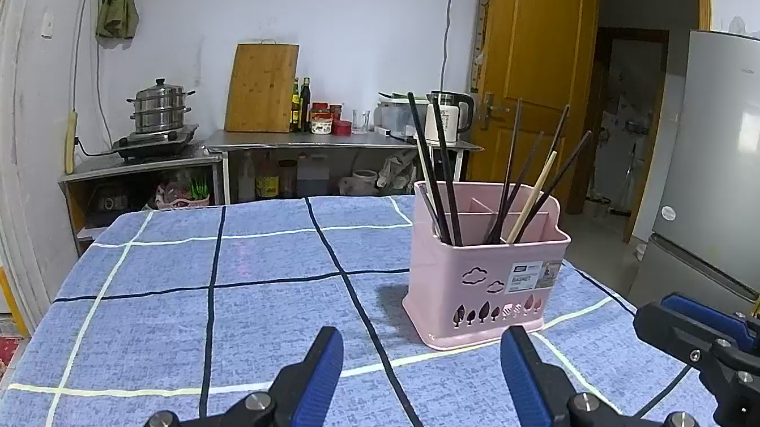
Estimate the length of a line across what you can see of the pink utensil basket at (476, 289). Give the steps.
Actual size ≈ 17.6 cm
Opposite edges: (478, 343), (495, 183)
Size in pixels = √((495 − 478)² + (343 − 183)²) = 161 px
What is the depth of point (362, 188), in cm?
169.4
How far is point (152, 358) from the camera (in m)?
0.239
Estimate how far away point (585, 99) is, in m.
1.854
